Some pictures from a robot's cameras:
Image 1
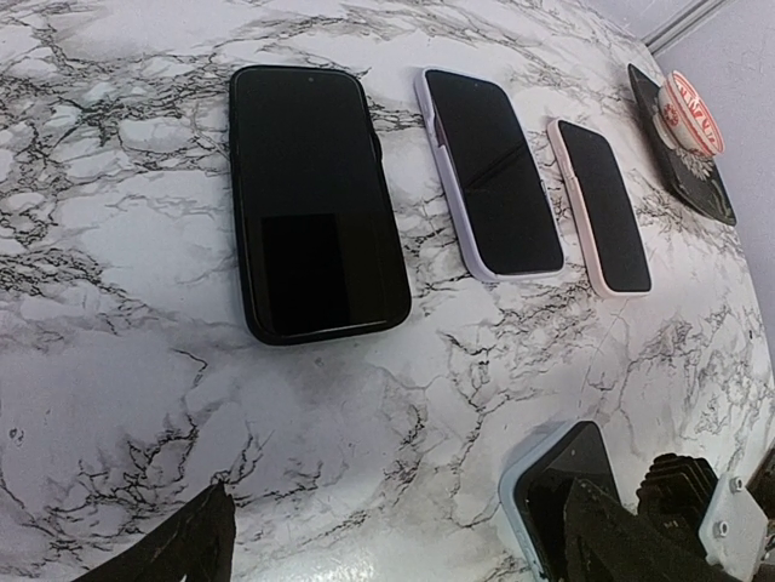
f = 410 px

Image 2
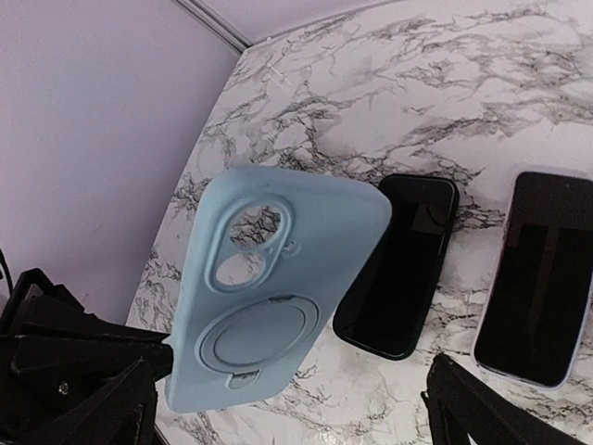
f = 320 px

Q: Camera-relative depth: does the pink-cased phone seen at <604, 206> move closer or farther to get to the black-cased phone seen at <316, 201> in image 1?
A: Closer
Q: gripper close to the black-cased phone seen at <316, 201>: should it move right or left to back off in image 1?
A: Right
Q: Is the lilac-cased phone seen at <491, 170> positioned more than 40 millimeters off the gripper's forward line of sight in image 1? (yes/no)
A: Yes
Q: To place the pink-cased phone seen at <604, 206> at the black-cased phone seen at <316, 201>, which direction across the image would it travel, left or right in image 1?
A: Left
